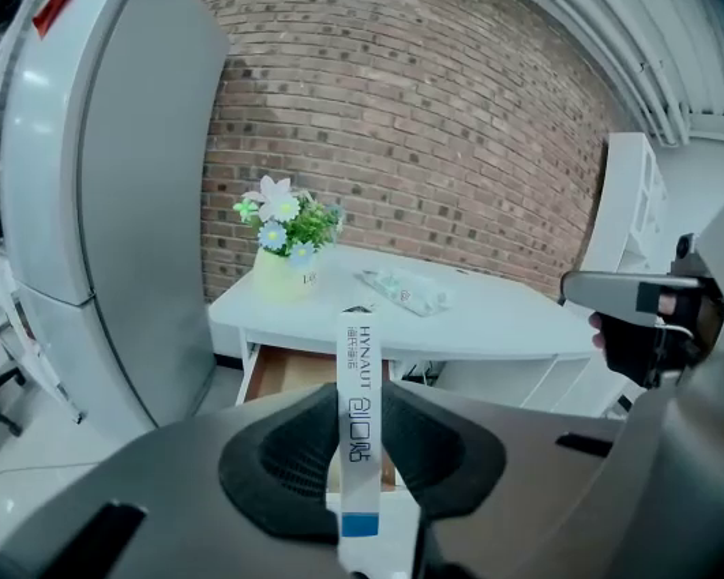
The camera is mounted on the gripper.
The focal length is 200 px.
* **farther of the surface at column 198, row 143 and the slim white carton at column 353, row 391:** The surface at column 198, row 143
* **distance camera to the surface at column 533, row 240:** 931 mm
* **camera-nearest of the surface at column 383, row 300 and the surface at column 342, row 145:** The surface at column 383, row 300
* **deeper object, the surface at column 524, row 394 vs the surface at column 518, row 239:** The surface at column 518, row 239
